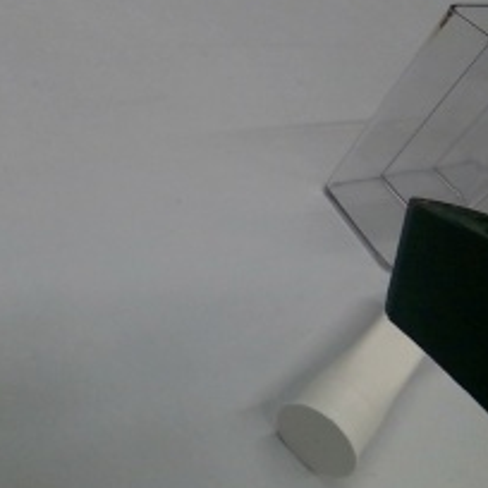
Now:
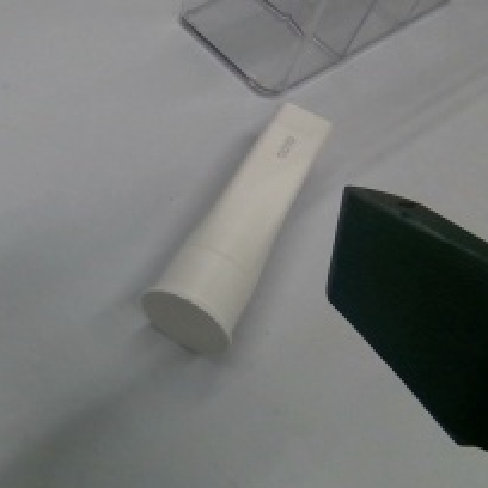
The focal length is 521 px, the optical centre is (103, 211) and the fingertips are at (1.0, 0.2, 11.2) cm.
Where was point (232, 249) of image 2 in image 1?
[364, 388]
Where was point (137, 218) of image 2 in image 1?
[273, 341]
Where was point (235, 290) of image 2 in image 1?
[365, 423]
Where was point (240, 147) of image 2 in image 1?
[366, 311]
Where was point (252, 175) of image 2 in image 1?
[385, 335]
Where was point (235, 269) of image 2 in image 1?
[367, 405]
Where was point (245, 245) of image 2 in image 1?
[375, 389]
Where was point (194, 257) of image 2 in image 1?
[334, 386]
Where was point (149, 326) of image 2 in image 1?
[274, 436]
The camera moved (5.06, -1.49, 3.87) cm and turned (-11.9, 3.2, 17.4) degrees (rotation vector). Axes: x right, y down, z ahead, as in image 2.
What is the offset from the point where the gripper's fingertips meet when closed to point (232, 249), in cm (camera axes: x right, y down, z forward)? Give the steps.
In image 1: (364, 388)
Lens distortion: small
Corrected for the turn = (364, 388) rotated by (11.9, -3.2, -17.4) degrees = (344, 197)
Disparity in x = 344 - 232 = 112 px
Pixels from centre = 344 - 103 = 241 px
Depth = (focal length * move right - pixels from centre * move ahead) / disparity = (521 * 5.06 - 241 * 3.87) / 112 = (2636.26 - 932.67) / 112 = 1703.59 / 112 = 15.2 cm
Right of the camera = (x - centre x) * depth / focal length = (232 - 103) * 15.2 / 521 = 3.8 cm
Down from the camera = (y - centre y) * depth / focal length = (249 - 211) * 15.2 / 521 = 1.1 cm
Offset = (right, down, depth) - fingertips = (3.8, 1.1, 15.2) - (1.0, 0.2, 11.2) = (2.8, 0.9, 4.0) cm
Between the fingers? no
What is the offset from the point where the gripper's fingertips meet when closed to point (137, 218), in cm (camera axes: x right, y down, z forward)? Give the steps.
In image 1: (273, 341)
Lens distortion: small
Corrected for the turn = (273, 341) rotated by (11.9, -3.2, -17.4) degrees = (253, 181)
Disparity in x = 253 - 137 = 116 px
Pixels from centre = 253 - 103 = 150 px
Depth = (focal length * move right - pixels from centre * move ahead) / disparity = (521 * 5.06 - 150 * 3.87) / 116 = (2636.26 - 580.5) / 116 = 2055.76 / 116 = 17.7 cm
Right of the camera = (x - centre x) * depth / focal length = (137 - 103) * 17.7 / 521 = 1.2 cm
Down from the camera = (y - centre y) * depth / focal length = (218 - 211) * 17.7 / 521 = 0.2 cm
Offset = (right, down, depth) - fingertips = (1.2, 0.2, 17.7) - (1.0, 0.2, 11.2) = (0.2, 0.0, 6.5) cm
Between the fingers? no
